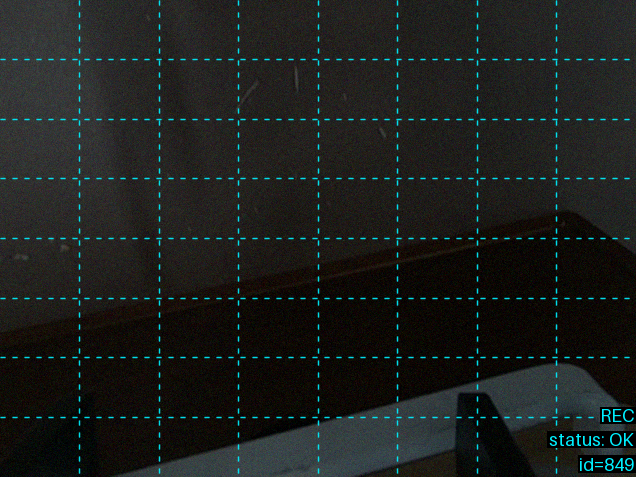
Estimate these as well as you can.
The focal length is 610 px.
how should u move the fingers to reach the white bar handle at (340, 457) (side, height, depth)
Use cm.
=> 1.7 cm to the right, 0.4 cm down and 1.2 cm back to get there.
